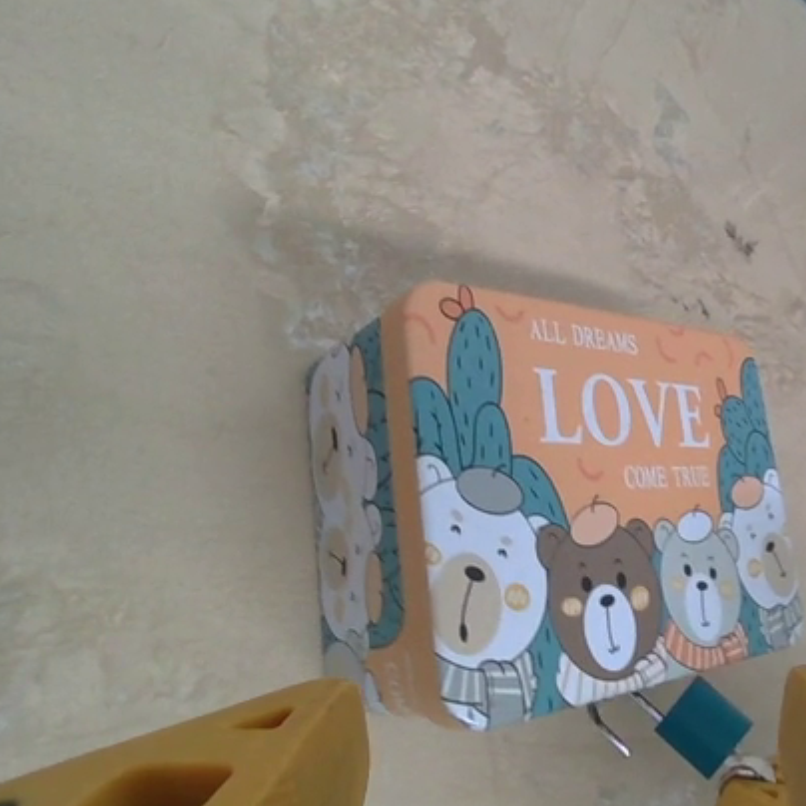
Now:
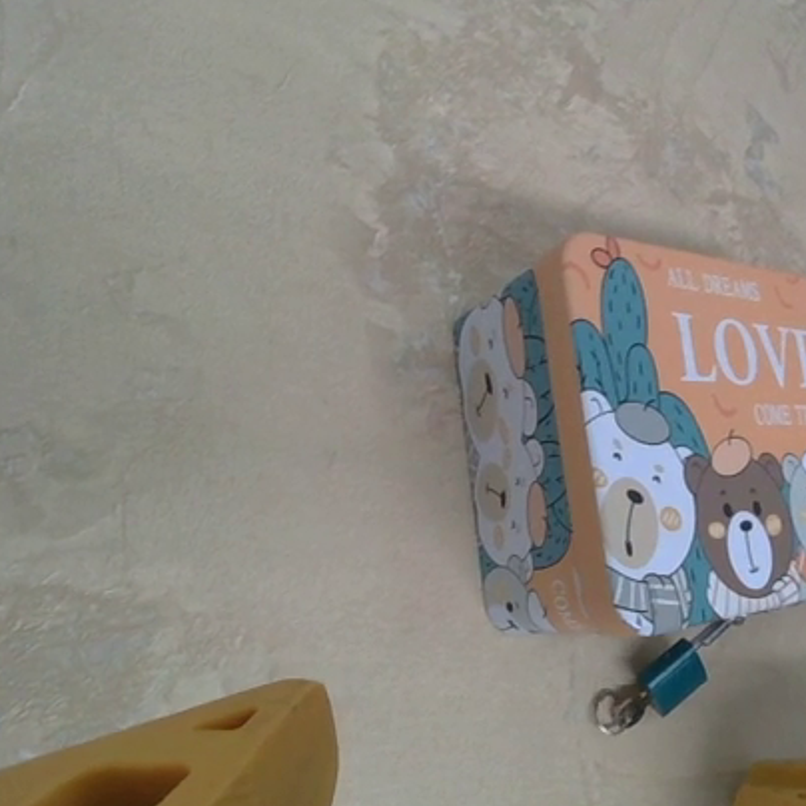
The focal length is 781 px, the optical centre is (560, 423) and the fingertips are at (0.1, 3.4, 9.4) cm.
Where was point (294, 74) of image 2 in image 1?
[174, 35]
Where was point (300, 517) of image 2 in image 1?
[185, 491]
